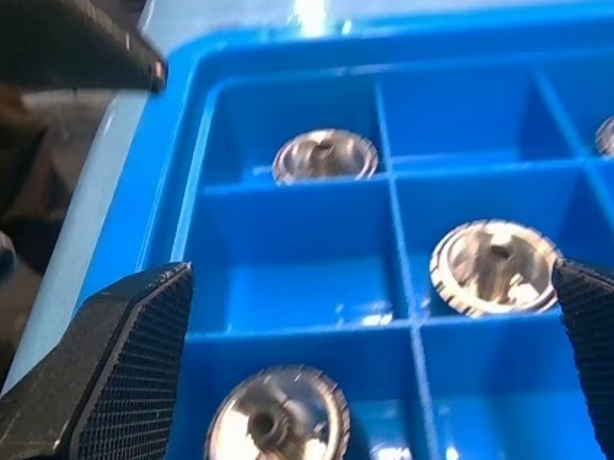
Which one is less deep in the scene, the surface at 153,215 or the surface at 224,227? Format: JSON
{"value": "surface at 153,215"}
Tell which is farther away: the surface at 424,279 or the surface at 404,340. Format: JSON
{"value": "surface at 424,279"}
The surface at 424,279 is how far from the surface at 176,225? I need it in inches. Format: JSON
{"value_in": 3.0}
